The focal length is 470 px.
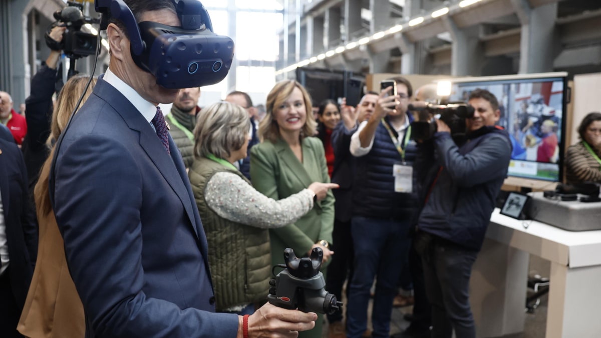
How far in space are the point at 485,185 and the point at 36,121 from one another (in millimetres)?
2234

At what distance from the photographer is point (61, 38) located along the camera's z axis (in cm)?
217

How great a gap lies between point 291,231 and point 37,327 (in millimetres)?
1208

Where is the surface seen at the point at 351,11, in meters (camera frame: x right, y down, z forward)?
(1.82, -5.57, 16.77)

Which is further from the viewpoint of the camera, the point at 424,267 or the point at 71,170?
the point at 424,267

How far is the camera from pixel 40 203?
1141 millimetres

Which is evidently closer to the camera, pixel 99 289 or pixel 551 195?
pixel 99 289

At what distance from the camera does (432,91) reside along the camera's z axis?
10.2 ft

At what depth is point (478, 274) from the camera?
305 centimetres

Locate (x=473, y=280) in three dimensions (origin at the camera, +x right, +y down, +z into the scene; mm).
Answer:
(1110, 719, 3049)

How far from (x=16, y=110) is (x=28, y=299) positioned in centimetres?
773

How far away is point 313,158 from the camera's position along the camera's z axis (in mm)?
2590

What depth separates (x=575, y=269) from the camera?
2.24 m

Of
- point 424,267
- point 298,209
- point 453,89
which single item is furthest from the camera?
point 453,89

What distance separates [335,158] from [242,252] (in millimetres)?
1417

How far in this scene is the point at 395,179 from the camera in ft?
9.22

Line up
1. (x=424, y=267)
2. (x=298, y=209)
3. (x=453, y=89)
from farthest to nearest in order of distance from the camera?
(x=453, y=89), (x=424, y=267), (x=298, y=209)

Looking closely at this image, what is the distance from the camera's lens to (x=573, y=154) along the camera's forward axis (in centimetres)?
411

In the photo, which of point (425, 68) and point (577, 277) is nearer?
point (577, 277)

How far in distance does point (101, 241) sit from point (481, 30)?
467 inches

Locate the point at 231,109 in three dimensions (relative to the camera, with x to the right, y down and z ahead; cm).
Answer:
(-29, -25, 201)

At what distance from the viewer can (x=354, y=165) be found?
3059 mm

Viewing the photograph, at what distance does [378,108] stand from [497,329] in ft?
5.69
